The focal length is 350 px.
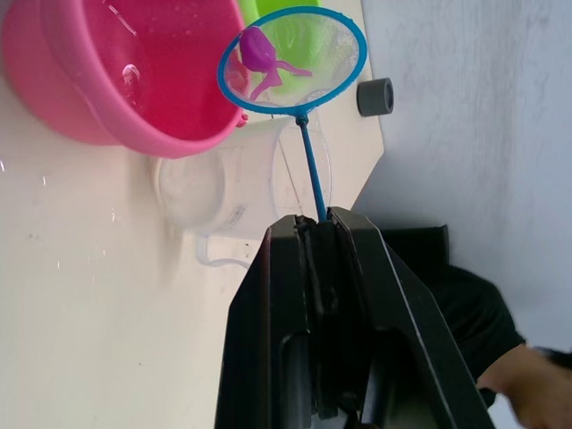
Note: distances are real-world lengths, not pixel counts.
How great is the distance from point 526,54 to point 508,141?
0.169 metres

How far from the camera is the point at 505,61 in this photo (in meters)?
0.613

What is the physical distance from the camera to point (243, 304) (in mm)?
64

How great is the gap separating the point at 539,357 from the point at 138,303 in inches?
39.18

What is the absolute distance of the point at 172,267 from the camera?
0.884 feet

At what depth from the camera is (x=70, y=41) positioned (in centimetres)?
12.7

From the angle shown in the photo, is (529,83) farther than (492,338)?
No

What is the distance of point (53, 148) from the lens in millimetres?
194

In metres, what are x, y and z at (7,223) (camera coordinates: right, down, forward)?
(-0.143, 0.006, 0.178)

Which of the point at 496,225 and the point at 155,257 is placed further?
the point at 496,225

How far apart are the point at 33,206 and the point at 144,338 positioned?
11.7cm

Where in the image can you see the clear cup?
(237, 184)

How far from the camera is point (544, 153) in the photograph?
2.240ft

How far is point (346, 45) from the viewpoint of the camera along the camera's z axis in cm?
17.7

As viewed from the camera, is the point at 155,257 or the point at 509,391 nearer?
the point at 155,257

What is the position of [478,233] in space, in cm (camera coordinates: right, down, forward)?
(47.6, 5.5, 86.0)

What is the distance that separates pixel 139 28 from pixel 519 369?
104.8 cm

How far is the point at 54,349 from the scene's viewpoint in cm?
19.7
